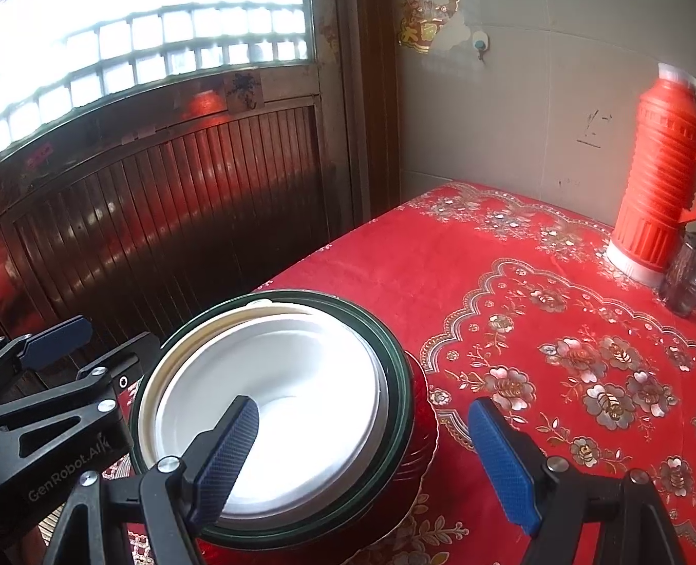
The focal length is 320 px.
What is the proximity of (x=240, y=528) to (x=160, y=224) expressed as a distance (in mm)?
482

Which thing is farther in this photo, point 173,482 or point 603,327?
point 603,327

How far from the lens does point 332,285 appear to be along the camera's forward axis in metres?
0.369

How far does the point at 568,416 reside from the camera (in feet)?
0.631

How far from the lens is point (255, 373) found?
0.197 m

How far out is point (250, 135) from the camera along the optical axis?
20.47 inches

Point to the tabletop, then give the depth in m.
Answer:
(495,254), 0.401 m

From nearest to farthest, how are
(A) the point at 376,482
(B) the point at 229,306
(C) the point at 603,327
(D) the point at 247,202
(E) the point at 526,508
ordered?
(E) the point at 526,508 → (A) the point at 376,482 → (B) the point at 229,306 → (C) the point at 603,327 → (D) the point at 247,202

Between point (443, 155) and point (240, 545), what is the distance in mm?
791

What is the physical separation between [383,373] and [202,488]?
0.116 meters

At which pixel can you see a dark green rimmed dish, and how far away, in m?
[397,377], 0.161 m

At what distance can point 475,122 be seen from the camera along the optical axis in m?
0.606

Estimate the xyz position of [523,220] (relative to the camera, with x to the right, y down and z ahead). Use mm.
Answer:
(311, -118, 497)

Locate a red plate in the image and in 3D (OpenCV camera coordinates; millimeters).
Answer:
(426, 444), at (41, 85, 148)

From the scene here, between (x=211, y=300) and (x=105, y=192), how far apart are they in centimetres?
29.3

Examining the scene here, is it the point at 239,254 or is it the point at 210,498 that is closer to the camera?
the point at 210,498

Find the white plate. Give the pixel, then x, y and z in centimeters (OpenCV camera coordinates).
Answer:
[284, 403], at (-4.2, 7.7, 19.1)

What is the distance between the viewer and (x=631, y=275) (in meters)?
0.336

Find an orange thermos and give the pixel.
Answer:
(662, 182)

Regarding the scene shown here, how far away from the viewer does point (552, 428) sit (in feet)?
0.615

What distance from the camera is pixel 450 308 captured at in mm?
318

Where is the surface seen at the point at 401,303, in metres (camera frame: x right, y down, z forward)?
(0.057, 0.022, 0.332)

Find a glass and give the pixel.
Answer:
(685, 280)
